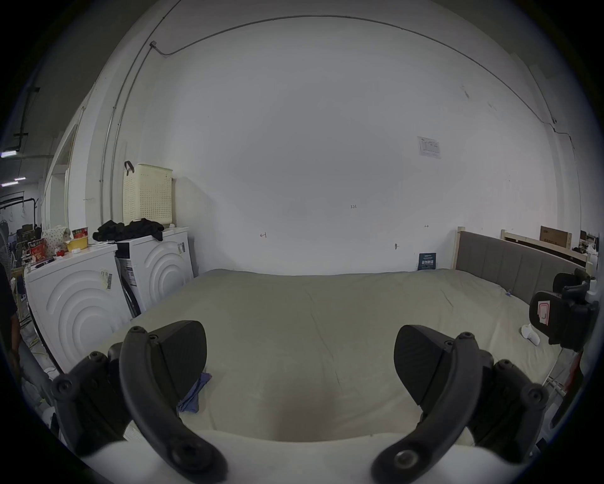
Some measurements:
Prompt: Not the pixel distance, the real one: how far is pixel x=242, y=249 from pixel x=411, y=113? Measure in millimeters.
Response: 1744

Prompt: Not the pixel distance, the real one: how far is pixel x=188, y=220 from pixel x=194, y=250? Measure in millimeters.
Response: 259

Prompt: Not the pixel distance, the real one: how far is pixel x=379, y=392 from pixel x=202, y=150? Measure in millimeters.
Response: 1740

Prompt: Is pixel x=202, y=150 in front of pixel x=379, y=392, as seen from the camera? (Y/N)
Response: N

Prompt: Which is farther out, pixel x=206, y=384 or pixel x=411, y=113?
Response: pixel x=411, y=113

Prompt: Range to pixel x=194, y=250? Measure in millimeters.
Response: 1332

Prompt: Let me know the depth of pixel x=188, y=220. Measure in millimeters.
Response: 1291

